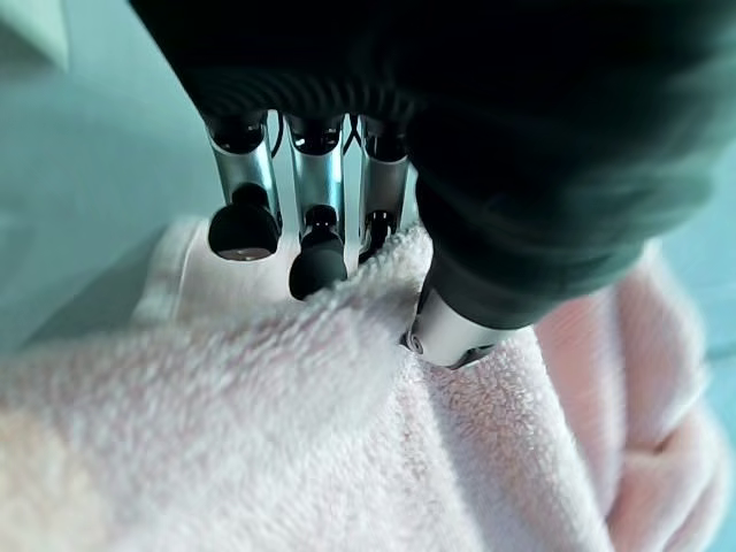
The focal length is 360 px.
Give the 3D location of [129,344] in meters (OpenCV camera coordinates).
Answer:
(-0.080, 0.016, 0.118)

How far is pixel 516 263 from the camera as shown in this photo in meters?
0.067

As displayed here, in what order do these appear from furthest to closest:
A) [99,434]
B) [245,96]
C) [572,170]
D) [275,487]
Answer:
1. [275,487]
2. [99,434]
3. [245,96]
4. [572,170]

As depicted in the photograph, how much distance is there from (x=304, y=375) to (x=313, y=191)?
0.251ft

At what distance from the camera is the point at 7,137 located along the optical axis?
0.171m

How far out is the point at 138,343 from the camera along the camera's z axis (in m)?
0.119

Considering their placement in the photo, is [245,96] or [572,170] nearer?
[572,170]

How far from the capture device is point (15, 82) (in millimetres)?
168

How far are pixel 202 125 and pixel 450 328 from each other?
0.173 meters

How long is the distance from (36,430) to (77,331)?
0.103 metres

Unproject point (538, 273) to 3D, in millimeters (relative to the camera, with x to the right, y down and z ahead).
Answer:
(31, -4, 67)

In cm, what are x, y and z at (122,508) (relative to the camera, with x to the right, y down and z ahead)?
(-10.2, 8.6, 14.5)

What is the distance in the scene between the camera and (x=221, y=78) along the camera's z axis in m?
0.068

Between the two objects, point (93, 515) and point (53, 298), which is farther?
point (53, 298)

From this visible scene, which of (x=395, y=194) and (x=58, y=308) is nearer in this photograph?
(x=395, y=194)

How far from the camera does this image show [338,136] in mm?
133

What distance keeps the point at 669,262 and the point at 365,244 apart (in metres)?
0.202

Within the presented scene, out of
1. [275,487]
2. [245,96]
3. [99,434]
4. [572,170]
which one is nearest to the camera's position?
[572,170]

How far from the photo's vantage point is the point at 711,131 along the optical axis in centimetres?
4.7

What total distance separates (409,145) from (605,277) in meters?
0.044

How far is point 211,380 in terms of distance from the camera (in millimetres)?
142

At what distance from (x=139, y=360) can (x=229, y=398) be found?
42 millimetres

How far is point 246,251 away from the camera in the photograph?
0.412 feet
